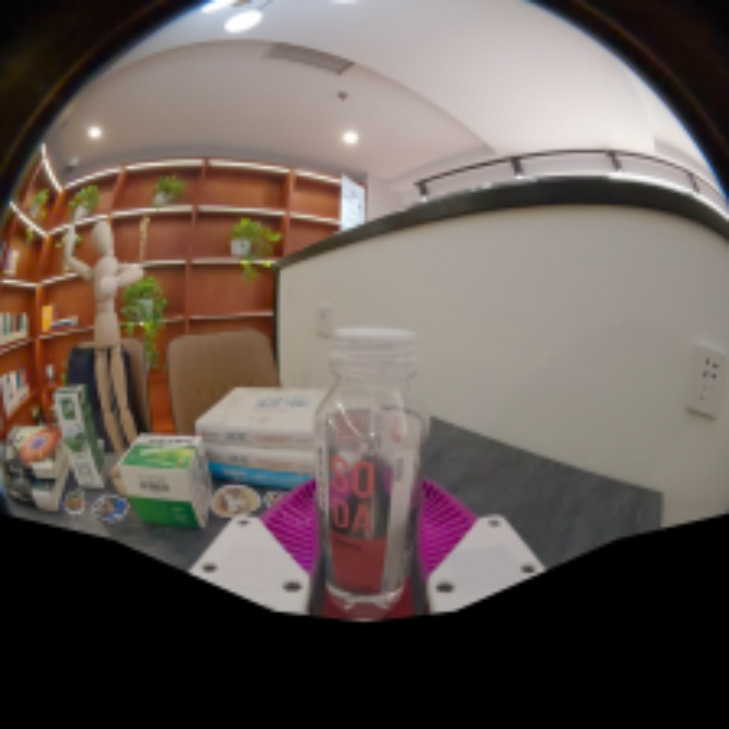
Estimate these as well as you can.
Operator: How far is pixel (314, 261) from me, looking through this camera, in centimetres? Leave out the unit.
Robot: 90.1
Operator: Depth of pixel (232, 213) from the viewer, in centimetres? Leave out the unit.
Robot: 187.9
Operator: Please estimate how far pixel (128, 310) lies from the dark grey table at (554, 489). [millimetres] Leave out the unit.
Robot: 2396
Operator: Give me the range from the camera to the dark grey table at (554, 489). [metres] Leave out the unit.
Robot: 0.274
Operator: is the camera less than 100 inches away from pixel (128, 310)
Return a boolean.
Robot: true
